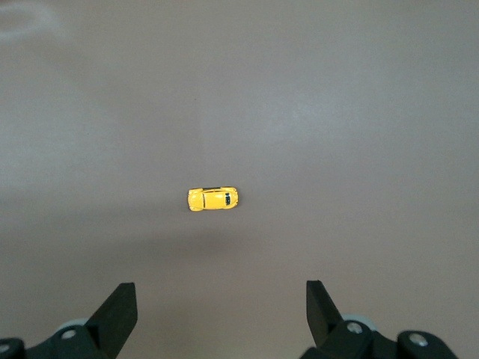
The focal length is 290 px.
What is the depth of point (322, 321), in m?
0.12
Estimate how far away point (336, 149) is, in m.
0.61
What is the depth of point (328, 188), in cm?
61.9
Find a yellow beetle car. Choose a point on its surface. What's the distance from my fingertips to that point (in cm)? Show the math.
Where the fingertips would meet: at (222, 286), depth ≈ 16.4 cm
Yellow beetle car: at (217, 197), depth ≈ 59.4 cm
Ahead = object depth - fingertip depth = 59.4 - 16.4 = 43.0 cm
Right of the fingertips ≈ -3.8 cm
Down from the fingertips ≈ -2.5 cm
Total distance = sqrt(ahead^2 + right^2 + down^2) = sqrt(43.0^2 + (-3.8)^2 + (-2.5)^2) = 43.2 cm
